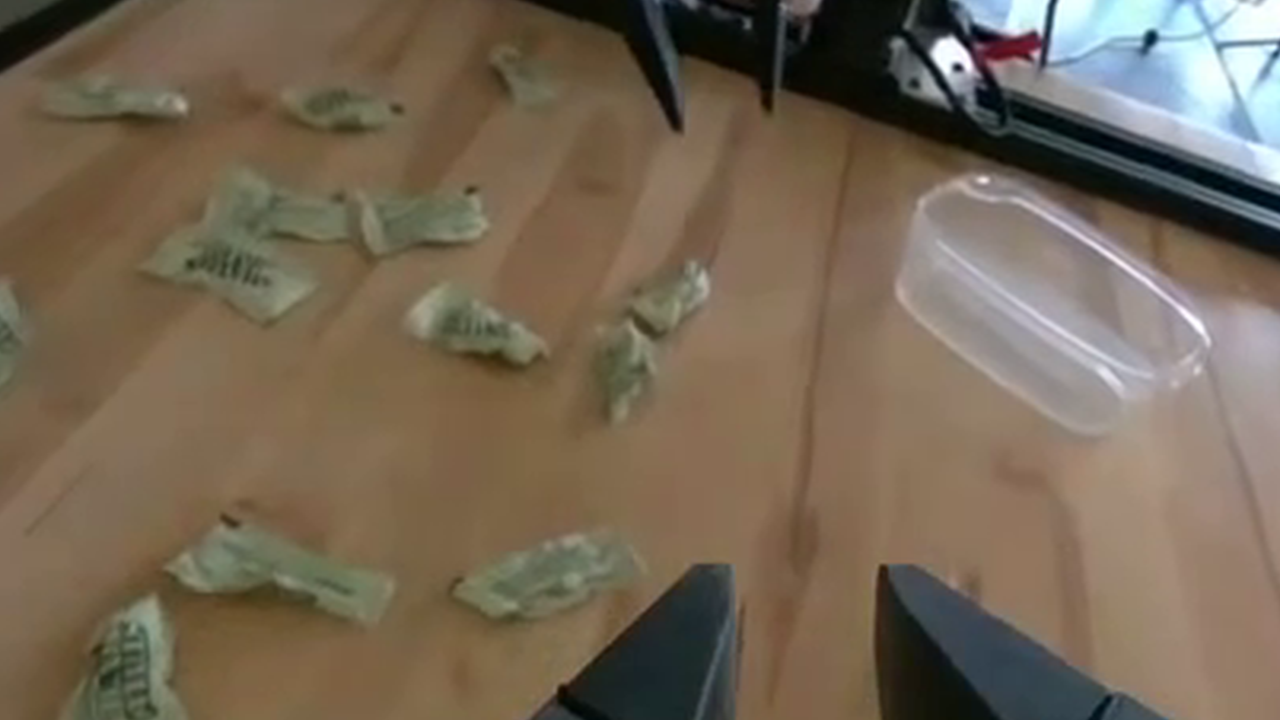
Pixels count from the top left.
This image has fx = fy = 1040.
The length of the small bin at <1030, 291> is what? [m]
I'd put the small bin at <1030, 291> at 0.139 metres.
